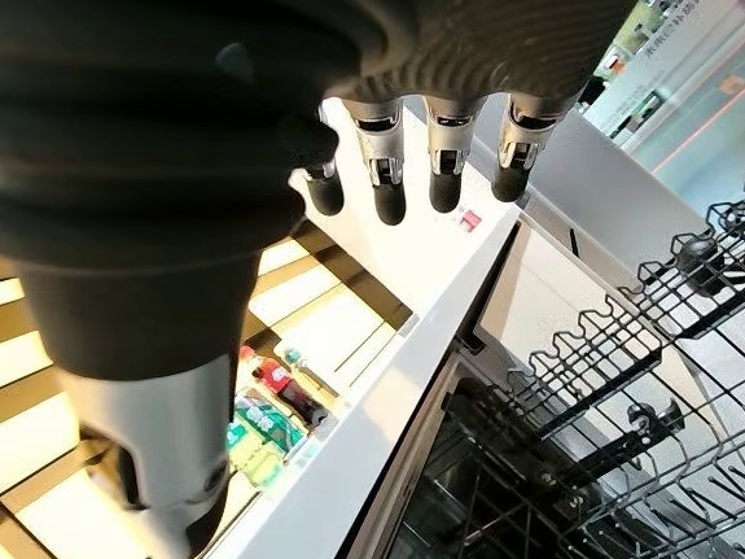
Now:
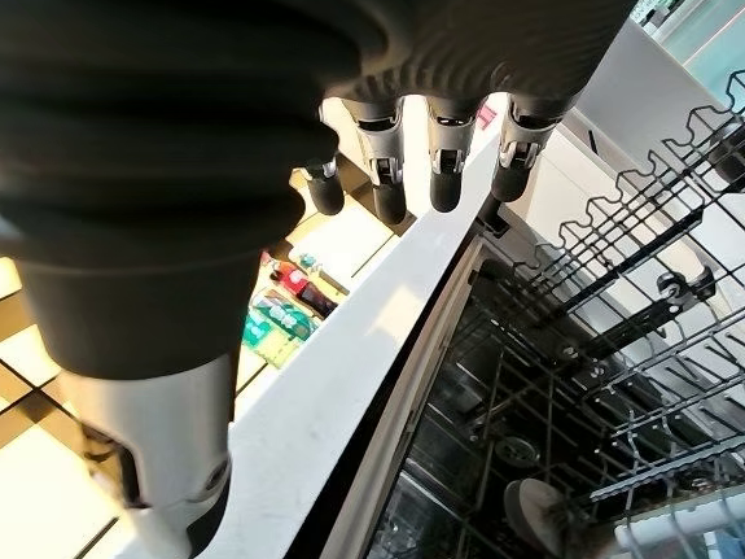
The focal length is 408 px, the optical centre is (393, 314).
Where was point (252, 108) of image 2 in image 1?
on the gripper
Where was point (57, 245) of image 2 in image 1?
on the gripper
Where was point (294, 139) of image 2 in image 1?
on the gripper
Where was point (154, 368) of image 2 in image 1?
on the gripper
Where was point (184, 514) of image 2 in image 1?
on the gripper
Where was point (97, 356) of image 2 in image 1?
on the gripper
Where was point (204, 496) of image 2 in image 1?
on the gripper
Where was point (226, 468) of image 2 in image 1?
on the gripper
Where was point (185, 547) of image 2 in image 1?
on the gripper
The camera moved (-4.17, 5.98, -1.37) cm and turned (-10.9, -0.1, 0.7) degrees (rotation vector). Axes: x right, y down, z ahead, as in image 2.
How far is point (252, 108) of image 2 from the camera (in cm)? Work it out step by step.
In image 1: it moves with the camera, so can't triangulate
Depth ≈ 5.5 cm
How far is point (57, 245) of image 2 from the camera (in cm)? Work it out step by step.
In image 1: it moves with the camera, so can't triangulate
Depth ≈ 4.9 cm
